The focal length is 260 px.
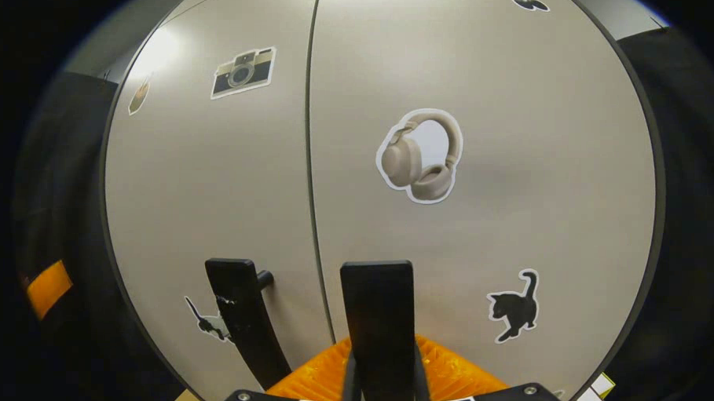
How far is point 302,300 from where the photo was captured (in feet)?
0.547

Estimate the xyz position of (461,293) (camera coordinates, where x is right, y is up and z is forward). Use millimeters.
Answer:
(67, -68, 143)

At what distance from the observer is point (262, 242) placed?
0.168 meters

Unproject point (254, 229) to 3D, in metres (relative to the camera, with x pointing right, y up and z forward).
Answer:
(-0.074, -0.022, 0.169)

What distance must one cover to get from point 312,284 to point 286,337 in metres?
0.066

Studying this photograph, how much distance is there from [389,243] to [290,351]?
141 mm

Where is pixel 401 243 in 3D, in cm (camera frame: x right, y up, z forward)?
(2.7, -3.0, 14.9)

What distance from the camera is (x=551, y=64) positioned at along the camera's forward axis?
0.400 ft

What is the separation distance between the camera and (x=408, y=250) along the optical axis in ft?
0.487

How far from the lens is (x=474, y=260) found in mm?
141

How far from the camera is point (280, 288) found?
0.169 meters

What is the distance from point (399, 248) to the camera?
0.150 m

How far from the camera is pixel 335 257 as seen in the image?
6.23 inches

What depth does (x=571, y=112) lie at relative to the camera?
122mm
